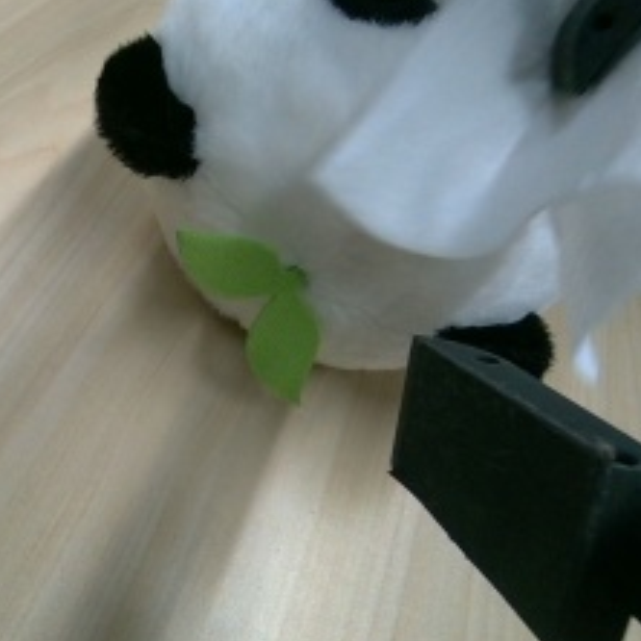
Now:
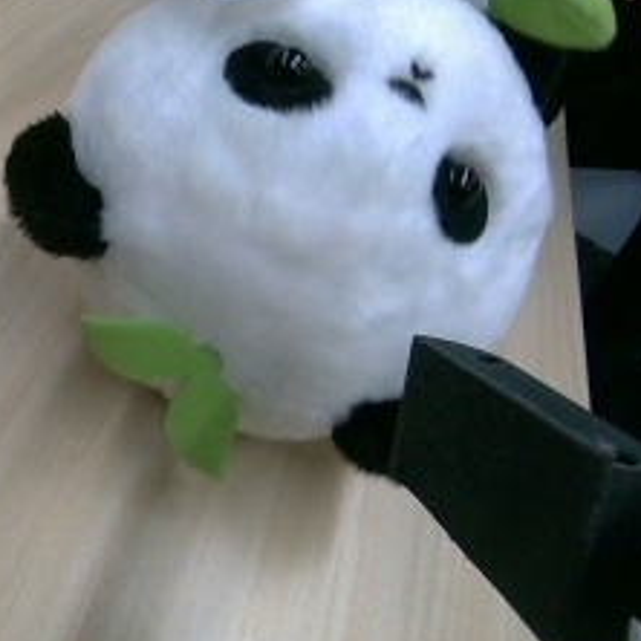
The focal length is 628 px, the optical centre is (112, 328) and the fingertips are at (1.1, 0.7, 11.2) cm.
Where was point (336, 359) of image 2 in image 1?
[425, 282]
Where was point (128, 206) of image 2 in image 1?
[222, 123]
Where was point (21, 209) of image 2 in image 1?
[111, 128]
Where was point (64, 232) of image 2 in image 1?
[155, 150]
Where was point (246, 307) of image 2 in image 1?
[338, 226]
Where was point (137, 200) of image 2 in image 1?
[232, 116]
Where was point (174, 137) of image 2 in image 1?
[273, 51]
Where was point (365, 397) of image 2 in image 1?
[451, 323]
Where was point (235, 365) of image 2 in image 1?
[321, 286]
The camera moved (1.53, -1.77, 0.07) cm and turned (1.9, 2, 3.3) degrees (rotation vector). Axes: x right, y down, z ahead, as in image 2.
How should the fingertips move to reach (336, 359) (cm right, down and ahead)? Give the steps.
In image 1: (425, 282)
Lens distortion: small
Without the rotation = (425, 282) rotated by (-1.9, -2, -3.3) degrees = (395, 286)
Parallax in y = 286 - 359 = -73 px
Pixels from centre = 286 - 328 = -42 px
Depth = (focal length · move down - pixels from centre · move ahead) / parallax = (628 · (-1.77) - (-42) · 0.07) / (-73) = (-1111.56 - (-2.94)) / (-73) = -1108.62 / (-73) = 15.2 cm
Right of the camera = (x - centre x) · depth / focal length = (336 - 112) · 15.2 / 628 = 5.4 cm
Down from the camera = (y - centre y) · depth / focal length = (359 - 328) · 15.2 / 628 = 0.8 cm
Offset = (right, down, depth) - fingertips = (5.4, 0.8, 15.2) - (1.1, 0.7, 11.2) = (4.3, 0.1, 4.0) cm
Between the fingers? no
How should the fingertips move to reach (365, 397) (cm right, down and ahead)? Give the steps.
In image 1: (451, 323)
Lens distortion: small
Without the rotation = (451, 323) rotated by (-1.9, -2, -3.3) degrees = (423, 325)
Parallax in y = 325 - 397 = -72 px
Pixels from centre = 325 - 328 = -3 px
Depth = (focal length · move down - pixels from centre · move ahead) / parallax = (628 · (-1.77) - (-3) · 0.07) / (-72) = (-1111.56 - (-0.21)) / (-72) = -1111.35 / (-72) = 15.4 cm
Right of the camera = (x - centre x) · depth / focal length = (365 - 112) · 15.4 / 628 = 6.2 cm
Down from the camera = (y - centre y) · depth / focal length = (397 - 328) · 15.4 / 628 = 1.7 cm
Offset = (right, down, depth) - fingertips = (6.2, 1.7, 15.4) - (1.1, 0.7, 11.2) = (5.1, 1.0, 4.2) cm
Between the fingers? no
